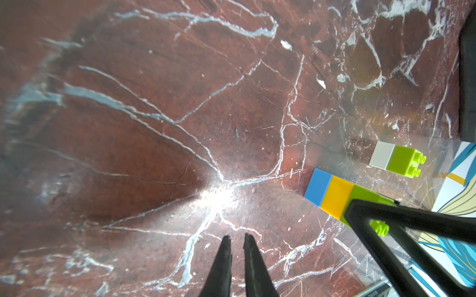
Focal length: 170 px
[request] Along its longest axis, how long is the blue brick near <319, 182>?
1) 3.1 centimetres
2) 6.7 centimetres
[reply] 1
